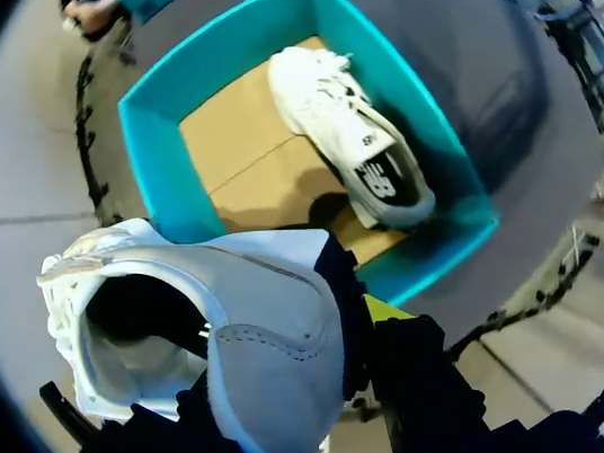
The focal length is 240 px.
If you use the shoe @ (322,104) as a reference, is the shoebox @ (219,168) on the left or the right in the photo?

left

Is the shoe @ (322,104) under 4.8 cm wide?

no

